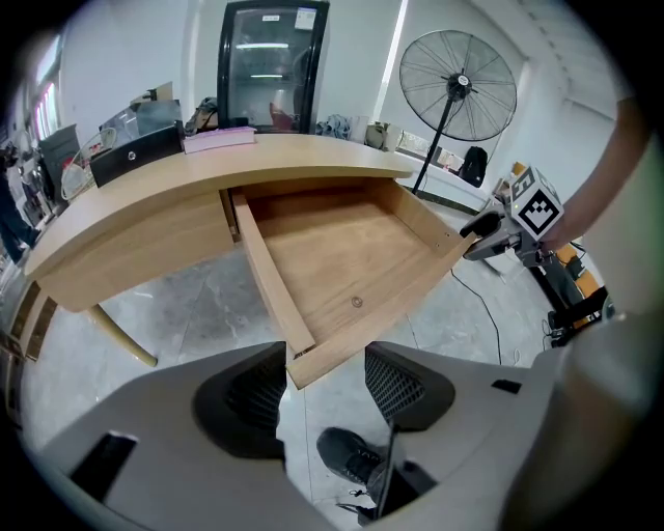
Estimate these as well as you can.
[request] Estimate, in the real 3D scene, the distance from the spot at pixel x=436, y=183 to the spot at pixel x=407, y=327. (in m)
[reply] 1.744 m
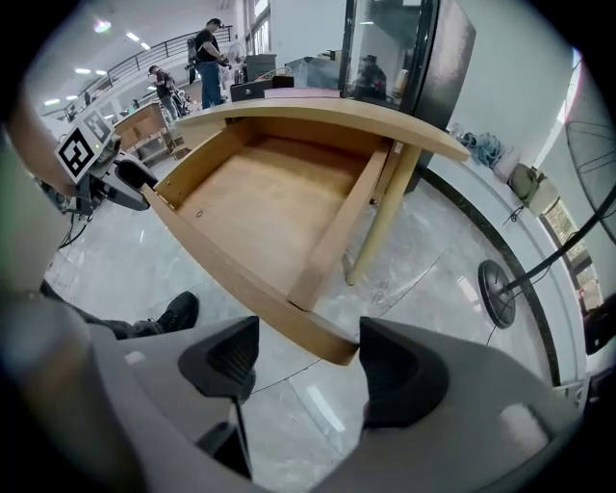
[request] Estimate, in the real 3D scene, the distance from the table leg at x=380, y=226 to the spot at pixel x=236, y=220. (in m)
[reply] 0.281 m
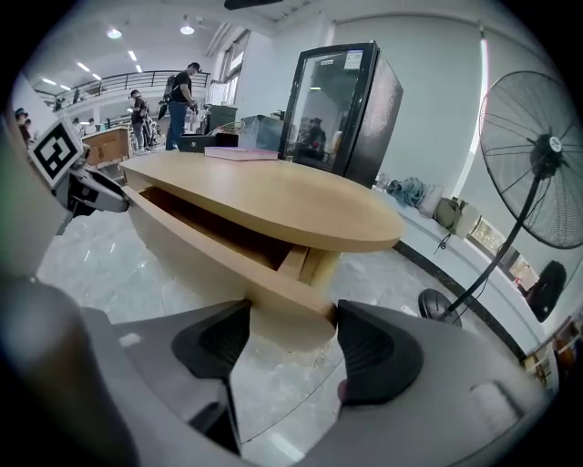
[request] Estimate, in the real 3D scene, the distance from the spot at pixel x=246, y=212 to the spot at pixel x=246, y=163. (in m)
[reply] 0.286 m
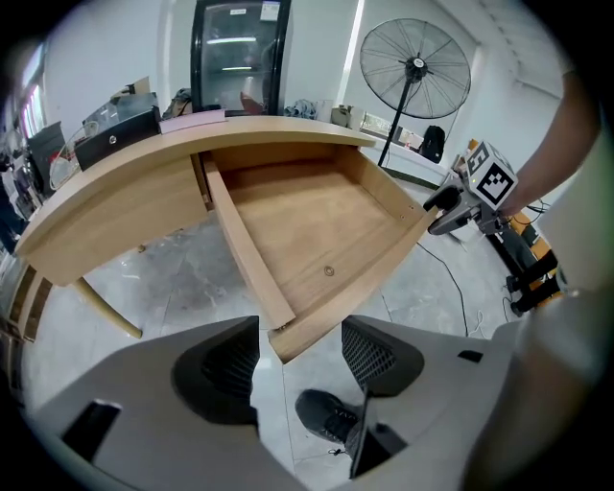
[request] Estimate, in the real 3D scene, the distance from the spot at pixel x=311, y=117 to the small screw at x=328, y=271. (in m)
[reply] 1.493 m
